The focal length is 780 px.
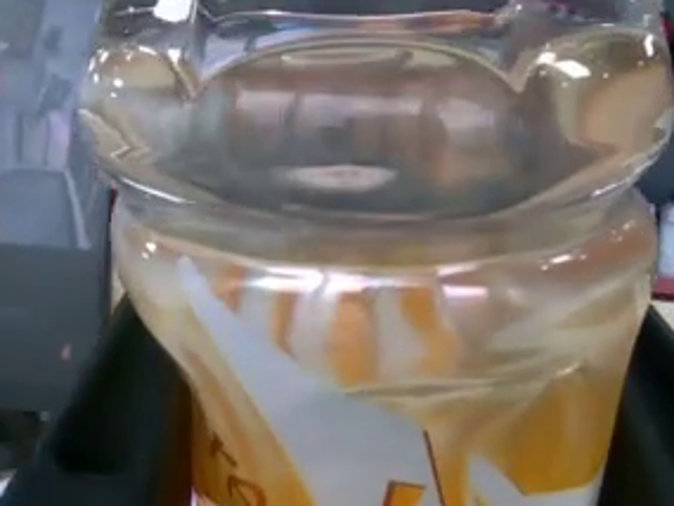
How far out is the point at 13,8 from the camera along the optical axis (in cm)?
48.0

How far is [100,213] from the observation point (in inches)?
18.51

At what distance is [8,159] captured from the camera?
0.473 m

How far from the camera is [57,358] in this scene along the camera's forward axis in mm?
466

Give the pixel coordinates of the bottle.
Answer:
(377, 318)
